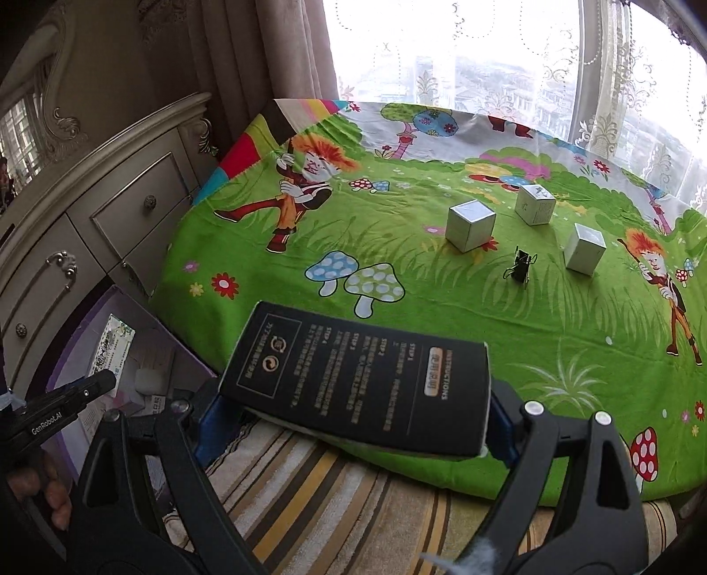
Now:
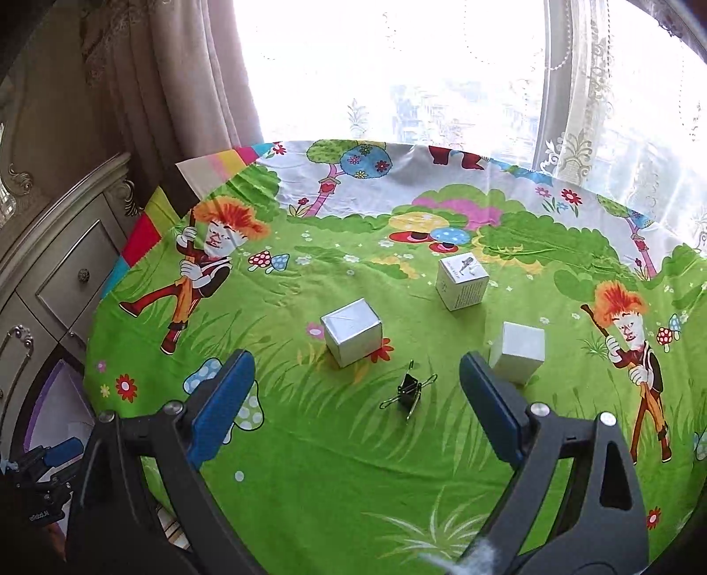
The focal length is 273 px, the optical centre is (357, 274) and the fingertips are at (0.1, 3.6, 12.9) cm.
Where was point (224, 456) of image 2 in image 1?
[372, 325]
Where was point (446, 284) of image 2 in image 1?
[526, 203]
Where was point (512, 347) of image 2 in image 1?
[584, 236]
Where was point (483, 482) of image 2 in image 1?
[584, 338]
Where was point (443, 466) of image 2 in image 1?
[556, 323]
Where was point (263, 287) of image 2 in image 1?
[371, 201]
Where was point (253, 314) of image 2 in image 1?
[369, 219]
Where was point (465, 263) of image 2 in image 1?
[538, 190]
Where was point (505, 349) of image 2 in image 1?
[580, 237]
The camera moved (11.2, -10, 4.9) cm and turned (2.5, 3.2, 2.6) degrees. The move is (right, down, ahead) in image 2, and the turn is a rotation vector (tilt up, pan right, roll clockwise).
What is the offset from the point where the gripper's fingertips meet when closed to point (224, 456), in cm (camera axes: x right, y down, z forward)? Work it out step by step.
Same point in image 1: (372, 325)
Lens distortion: too large to triangulate
Estimated depth ≈ 17.4 cm
Right of the camera ≈ -11.4 cm
Down from the camera ≈ 15.6 cm
From the fingertips = (right, down, depth) - fingertips = (-11.4, 15.6, 17.4) - (0.1, 3.6, 12.9) = (-11.5, 12.0, 4.5) cm
Would closing now pinch that exact spot? no
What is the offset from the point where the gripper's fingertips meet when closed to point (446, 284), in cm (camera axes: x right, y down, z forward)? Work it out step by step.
Same point in image 1: (526, 203)
Lens distortion: too large to triangulate
Estimated depth ≈ 26.6 cm
Right of the camera ≈ 9.0 cm
Down from the camera ≈ 1.0 cm
From the fingertips = (right, down, depth) - fingertips = (9.0, 1.0, 26.6) - (0.1, 3.6, 12.9) = (8.9, -2.6, 13.7) cm
Would closing now pinch that exact spot? no
